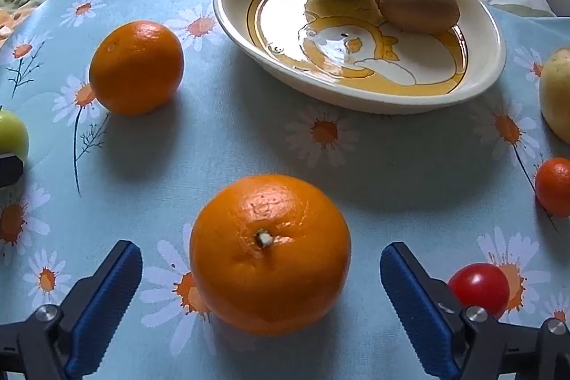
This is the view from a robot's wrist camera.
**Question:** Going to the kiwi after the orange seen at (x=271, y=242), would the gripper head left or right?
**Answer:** Right

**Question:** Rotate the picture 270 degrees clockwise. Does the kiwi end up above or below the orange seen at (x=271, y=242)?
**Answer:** Above

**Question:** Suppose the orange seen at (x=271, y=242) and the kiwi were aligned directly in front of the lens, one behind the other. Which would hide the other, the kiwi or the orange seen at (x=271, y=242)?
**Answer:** The orange

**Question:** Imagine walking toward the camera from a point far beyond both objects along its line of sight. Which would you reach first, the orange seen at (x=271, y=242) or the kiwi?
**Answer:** The kiwi

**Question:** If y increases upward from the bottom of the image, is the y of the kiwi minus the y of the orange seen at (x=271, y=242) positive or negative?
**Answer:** Positive

